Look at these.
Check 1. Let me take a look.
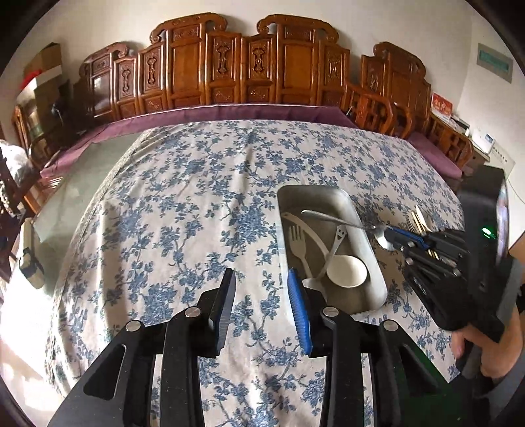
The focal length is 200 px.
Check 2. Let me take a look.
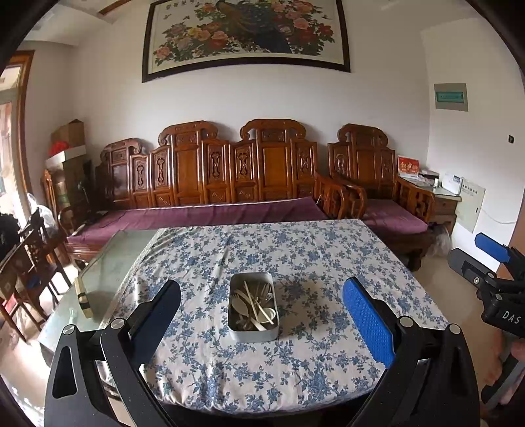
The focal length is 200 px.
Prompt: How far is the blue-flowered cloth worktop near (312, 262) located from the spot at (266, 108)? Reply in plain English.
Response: Straight-line distance, the blue-flowered cloth worktop near (312, 262) to the spot at (266, 108): 130.2 cm.

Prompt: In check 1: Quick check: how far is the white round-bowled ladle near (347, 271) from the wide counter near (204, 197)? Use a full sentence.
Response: Taking depth into account, the white round-bowled ladle near (347, 271) and the wide counter near (204, 197) are 28.0 cm apart.

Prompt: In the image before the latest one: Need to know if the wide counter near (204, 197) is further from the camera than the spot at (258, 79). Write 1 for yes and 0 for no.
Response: 0

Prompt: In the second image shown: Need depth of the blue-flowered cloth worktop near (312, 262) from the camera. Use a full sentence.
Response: The camera is separated from the blue-flowered cloth worktop near (312, 262) by 71.1 cm.

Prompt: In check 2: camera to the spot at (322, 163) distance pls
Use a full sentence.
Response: The camera depth at the spot at (322, 163) is 161.9 cm.

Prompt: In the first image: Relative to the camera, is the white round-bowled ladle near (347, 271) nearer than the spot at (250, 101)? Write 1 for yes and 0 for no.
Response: 1

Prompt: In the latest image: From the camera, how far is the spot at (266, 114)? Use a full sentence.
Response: Looking through the camera, the spot at (266, 114) is about 146.2 cm away.

